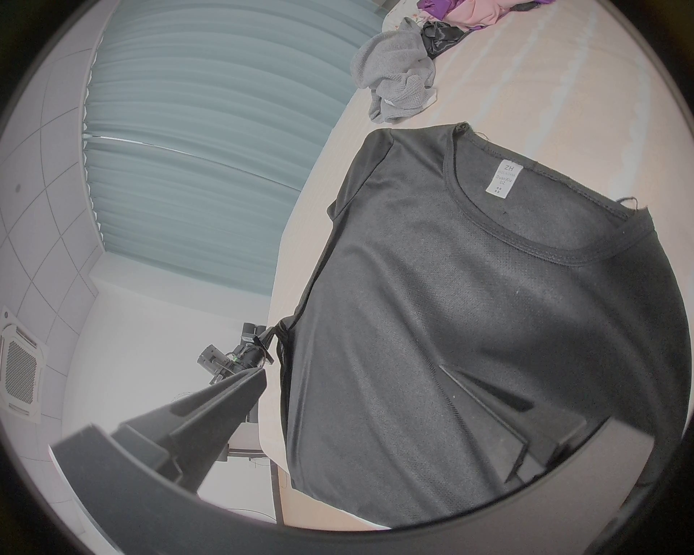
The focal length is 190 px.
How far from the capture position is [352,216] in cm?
30.6

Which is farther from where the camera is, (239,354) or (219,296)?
(219,296)

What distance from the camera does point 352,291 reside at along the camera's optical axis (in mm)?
262

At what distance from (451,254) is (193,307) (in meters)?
2.73

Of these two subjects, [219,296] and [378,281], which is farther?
[219,296]

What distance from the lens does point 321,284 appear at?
37.2cm

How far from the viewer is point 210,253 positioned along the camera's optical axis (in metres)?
1.86

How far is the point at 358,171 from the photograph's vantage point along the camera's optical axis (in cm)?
28.9

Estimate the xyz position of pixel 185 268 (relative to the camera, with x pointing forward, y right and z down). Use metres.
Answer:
(1.939, -2.060, -0.116)

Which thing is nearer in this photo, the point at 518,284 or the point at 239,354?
the point at 518,284

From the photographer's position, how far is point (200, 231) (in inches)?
64.39

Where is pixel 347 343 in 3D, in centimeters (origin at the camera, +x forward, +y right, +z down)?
(24.2, 0.1, 8.8)

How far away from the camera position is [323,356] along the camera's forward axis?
290 millimetres

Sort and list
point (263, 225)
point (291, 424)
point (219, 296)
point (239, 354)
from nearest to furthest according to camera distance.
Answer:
1. point (291, 424)
2. point (239, 354)
3. point (263, 225)
4. point (219, 296)

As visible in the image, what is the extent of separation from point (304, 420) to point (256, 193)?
170.8cm

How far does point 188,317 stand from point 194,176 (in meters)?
1.64

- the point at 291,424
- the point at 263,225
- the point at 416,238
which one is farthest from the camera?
the point at 263,225

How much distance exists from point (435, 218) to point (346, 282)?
0.519ft

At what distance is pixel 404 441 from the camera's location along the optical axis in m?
0.12

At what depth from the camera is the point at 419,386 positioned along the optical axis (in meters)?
0.13

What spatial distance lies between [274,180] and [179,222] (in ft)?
3.72

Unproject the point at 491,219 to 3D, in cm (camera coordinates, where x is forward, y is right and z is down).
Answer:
(11.6, 10.9, -4.4)

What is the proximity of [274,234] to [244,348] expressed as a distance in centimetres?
161.4
